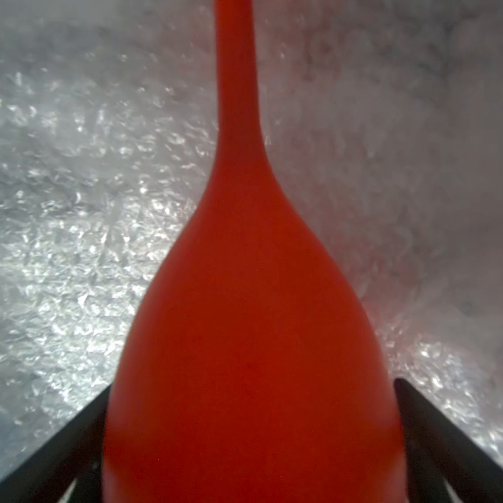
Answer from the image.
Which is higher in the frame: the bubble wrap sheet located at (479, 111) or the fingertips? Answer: the bubble wrap sheet located at (479, 111)
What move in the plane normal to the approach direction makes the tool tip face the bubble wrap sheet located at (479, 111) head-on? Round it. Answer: 7 cm to the right; 8 cm up
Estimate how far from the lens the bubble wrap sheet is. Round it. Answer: 10 cm
